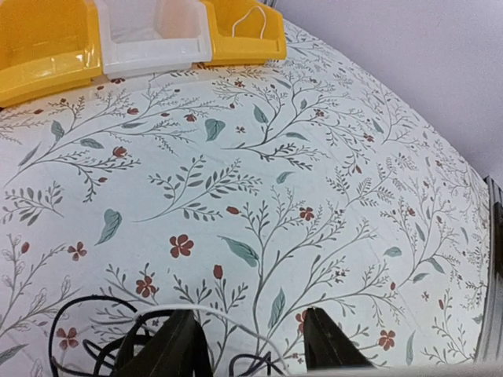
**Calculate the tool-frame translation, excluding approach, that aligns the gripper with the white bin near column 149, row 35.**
left by 14.6 cm / up by 14.1 cm

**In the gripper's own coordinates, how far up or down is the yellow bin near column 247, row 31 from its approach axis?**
up by 14.3 cm

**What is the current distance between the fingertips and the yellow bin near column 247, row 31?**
39.2 cm

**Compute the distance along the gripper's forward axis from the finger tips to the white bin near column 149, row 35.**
32.8 cm

